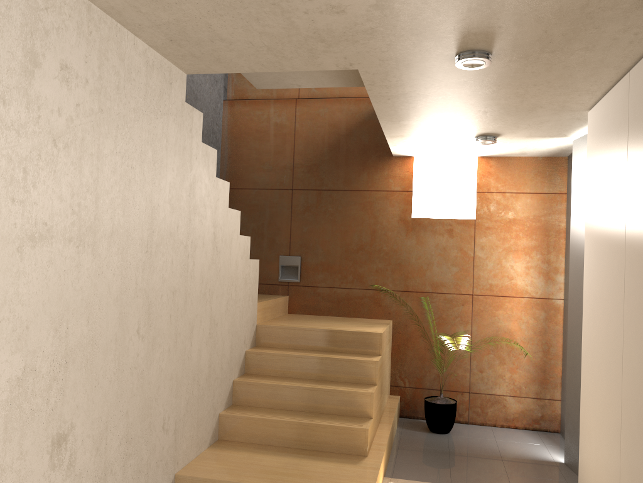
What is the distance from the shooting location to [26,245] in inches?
79.2

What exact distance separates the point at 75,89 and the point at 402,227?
3.67 metres

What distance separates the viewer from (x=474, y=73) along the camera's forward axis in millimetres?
3006

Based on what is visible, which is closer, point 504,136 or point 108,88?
point 108,88

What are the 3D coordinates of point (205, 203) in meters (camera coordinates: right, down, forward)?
(-0.74, -0.24, 3.55)

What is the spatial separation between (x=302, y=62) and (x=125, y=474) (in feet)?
7.43

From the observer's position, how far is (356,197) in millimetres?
5523

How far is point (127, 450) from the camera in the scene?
273 cm

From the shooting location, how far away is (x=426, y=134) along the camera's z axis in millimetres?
4497

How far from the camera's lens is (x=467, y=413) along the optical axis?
5233mm

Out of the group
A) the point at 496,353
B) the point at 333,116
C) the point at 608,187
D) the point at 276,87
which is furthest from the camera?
the point at 333,116

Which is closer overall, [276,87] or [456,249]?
[276,87]

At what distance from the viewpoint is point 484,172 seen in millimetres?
5283

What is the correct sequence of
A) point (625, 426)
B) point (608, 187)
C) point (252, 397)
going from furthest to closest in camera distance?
point (252, 397) → point (608, 187) → point (625, 426)

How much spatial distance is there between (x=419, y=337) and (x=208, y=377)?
237 centimetres

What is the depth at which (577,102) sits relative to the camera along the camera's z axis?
3.45 meters

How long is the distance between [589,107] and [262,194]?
3.20 metres

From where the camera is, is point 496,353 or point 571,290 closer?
point 571,290

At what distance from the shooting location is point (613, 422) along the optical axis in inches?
114

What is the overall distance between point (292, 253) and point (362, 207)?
84cm

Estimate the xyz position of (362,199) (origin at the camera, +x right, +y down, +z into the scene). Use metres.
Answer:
(0.40, -0.41, 5.51)

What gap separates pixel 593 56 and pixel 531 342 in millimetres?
3103

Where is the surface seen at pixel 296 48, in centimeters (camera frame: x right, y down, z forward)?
(-13, -95, 275)
